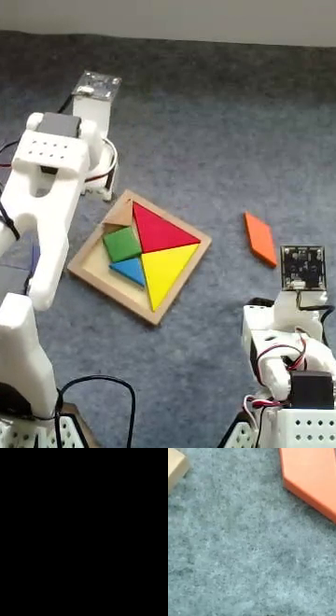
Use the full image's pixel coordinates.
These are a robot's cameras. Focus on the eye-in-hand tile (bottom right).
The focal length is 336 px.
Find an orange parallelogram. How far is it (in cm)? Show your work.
Pixel: (309, 454)
Edges: (280, 463), (335, 453)
Size in the image = sqrt((335 - 280)^2 + (463 - 453)^2) = 56 px
Real size: about 2.6 cm
Depth = focal length * real size / size in the image = 336 * 2.6 / 56 = 15.6 cm
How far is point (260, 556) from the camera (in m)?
0.152
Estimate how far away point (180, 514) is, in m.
0.158
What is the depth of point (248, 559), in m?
0.152
